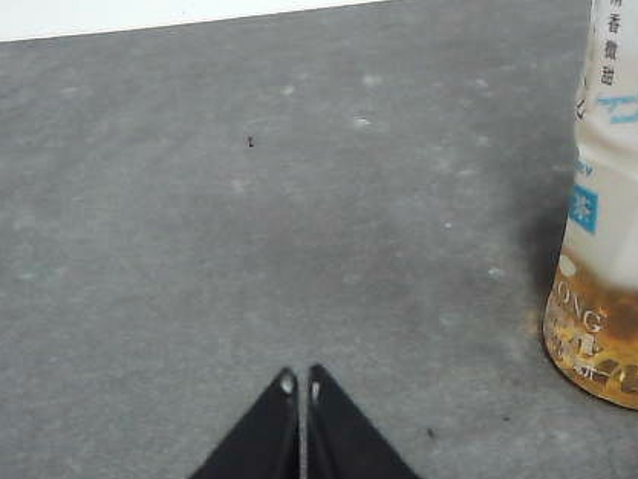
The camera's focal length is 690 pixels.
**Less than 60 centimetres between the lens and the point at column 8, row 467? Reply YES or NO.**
YES

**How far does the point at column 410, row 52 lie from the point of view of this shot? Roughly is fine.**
56 centimetres

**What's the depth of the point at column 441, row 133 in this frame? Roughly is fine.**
44 centimetres

